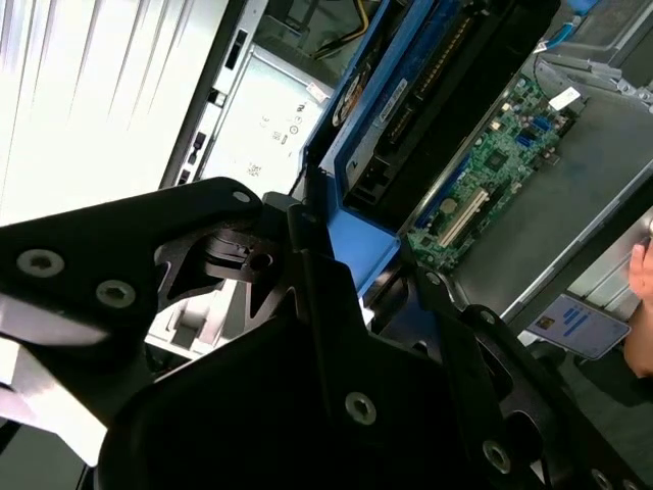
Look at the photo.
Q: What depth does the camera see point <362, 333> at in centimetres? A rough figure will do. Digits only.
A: 8
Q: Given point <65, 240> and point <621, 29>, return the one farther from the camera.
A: point <621, 29>
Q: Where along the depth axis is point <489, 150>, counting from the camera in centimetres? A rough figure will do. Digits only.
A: 46
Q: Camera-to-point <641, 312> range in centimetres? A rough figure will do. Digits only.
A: 58
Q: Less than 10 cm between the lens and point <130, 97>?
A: no
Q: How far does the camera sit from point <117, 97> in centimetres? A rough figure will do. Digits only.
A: 29
